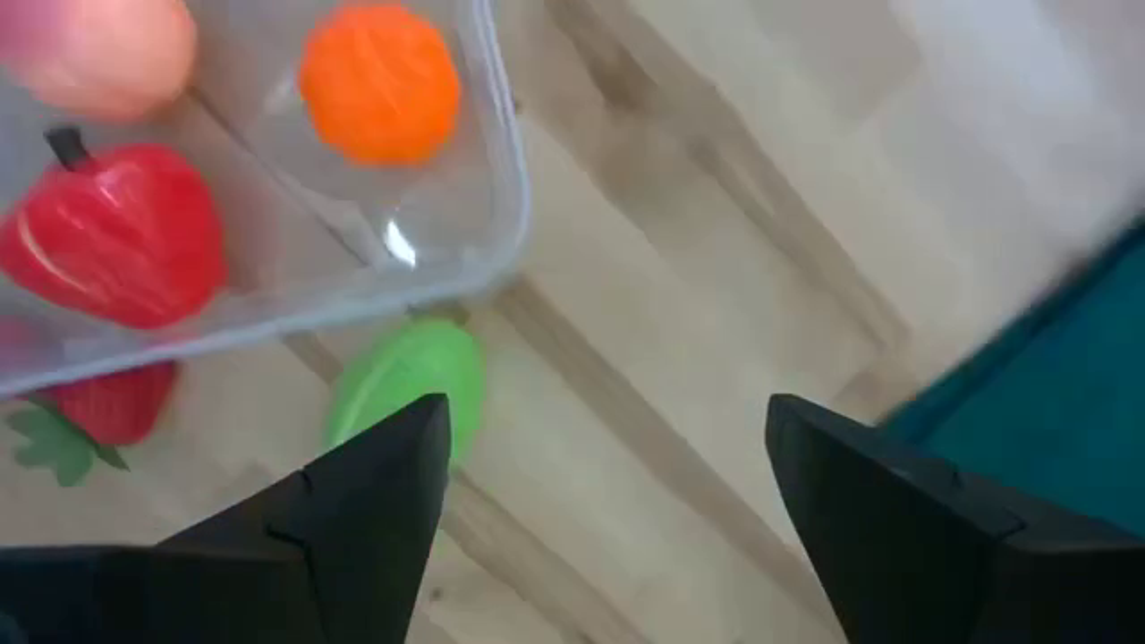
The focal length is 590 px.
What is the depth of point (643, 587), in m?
0.252
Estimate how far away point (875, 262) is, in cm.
23.9
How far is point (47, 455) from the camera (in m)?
0.201
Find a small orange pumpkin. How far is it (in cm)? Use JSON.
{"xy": [380, 86], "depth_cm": 18.0}
